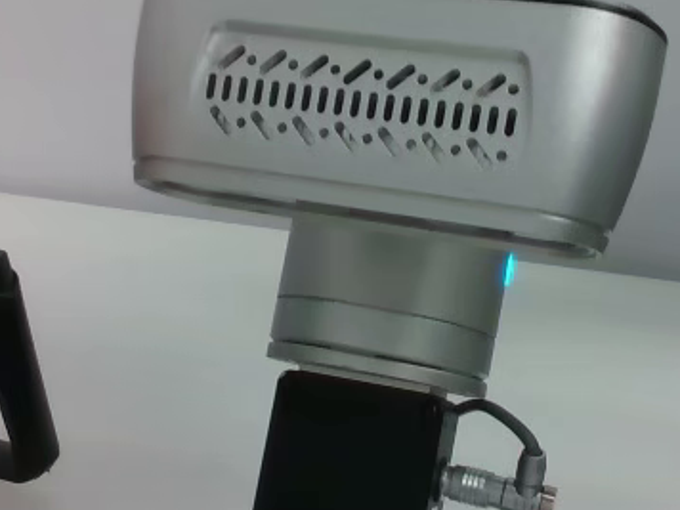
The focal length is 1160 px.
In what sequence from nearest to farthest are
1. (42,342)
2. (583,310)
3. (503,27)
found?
(503,27)
(42,342)
(583,310)

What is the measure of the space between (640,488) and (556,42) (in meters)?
0.366

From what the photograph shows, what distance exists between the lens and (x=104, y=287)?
70.2 cm

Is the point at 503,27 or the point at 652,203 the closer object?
the point at 503,27

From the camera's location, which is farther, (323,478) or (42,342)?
(42,342)

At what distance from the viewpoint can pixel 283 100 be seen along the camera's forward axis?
0.227 meters

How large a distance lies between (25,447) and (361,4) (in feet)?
0.921

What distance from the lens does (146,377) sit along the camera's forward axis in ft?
1.948

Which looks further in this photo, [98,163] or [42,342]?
[98,163]

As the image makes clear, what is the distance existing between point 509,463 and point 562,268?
0.289 meters

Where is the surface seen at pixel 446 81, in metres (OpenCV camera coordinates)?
(0.020, -0.033, 0.222)

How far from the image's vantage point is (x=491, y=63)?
0.723ft

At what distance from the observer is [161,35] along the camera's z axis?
23.6 centimetres

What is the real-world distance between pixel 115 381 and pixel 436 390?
36.2cm

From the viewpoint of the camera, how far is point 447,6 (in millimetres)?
221

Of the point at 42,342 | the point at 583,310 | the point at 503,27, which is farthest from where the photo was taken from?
the point at 583,310

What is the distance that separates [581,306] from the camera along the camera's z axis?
29.41 inches

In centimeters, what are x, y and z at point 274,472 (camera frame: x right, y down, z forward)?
(-1.5, 4.9, 25.7)

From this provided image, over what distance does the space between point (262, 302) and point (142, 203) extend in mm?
190

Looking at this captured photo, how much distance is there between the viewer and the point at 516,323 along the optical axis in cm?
70.9

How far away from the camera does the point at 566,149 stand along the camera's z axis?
0.219m

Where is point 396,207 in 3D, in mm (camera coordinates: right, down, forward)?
(11, -9, 225)

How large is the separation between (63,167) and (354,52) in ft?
2.148
